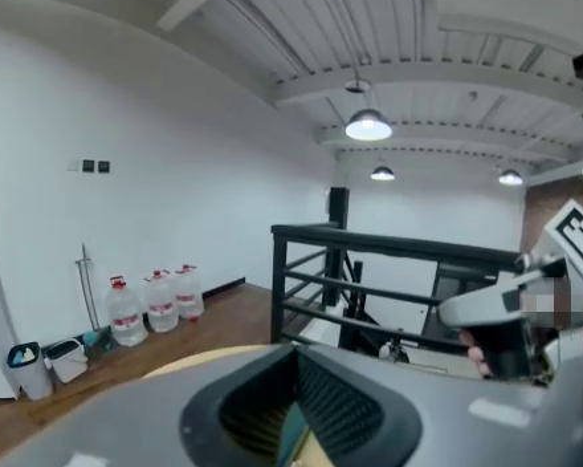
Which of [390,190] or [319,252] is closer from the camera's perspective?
[319,252]

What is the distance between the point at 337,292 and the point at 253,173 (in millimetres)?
1824

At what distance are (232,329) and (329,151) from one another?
478.2 cm

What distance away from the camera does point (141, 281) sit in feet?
4.612

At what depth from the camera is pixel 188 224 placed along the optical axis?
1809 millimetres

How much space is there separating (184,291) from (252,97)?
2435 mm

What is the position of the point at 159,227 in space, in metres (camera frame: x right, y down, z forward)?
(-1.143, -0.068, 1.547)

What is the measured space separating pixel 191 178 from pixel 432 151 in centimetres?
585.7

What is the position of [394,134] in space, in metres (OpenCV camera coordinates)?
(2.054, -2.015, 3.600)

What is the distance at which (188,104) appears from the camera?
160.7 cm

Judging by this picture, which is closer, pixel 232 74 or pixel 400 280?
pixel 232 74

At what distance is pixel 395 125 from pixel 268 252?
3.539 metres

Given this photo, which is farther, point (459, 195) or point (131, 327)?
point (459, 195)

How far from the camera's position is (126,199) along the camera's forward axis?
1.271 m

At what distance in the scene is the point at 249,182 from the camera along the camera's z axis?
2.539 metres

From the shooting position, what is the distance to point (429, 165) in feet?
15.574

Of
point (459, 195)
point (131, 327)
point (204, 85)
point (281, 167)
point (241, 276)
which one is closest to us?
point (131, 327)

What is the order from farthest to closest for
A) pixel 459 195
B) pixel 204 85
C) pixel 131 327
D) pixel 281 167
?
1. pixel 459 195
2. pixel 281 167
3. pixel 204 85
4. pixel 131 327

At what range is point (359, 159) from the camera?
560.0 cm

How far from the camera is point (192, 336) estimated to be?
140.6 centimetres

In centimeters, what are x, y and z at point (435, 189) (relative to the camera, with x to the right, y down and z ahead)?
(389.1, -126.7, 474.3)

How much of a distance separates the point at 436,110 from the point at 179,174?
393.4cm

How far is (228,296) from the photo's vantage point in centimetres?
219.1
